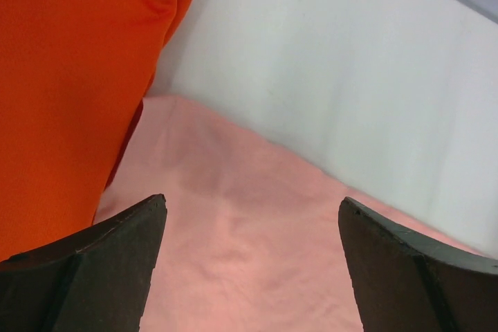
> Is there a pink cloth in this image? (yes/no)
yes
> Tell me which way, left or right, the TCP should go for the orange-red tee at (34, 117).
left
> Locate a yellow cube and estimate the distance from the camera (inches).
no yellow cube visible
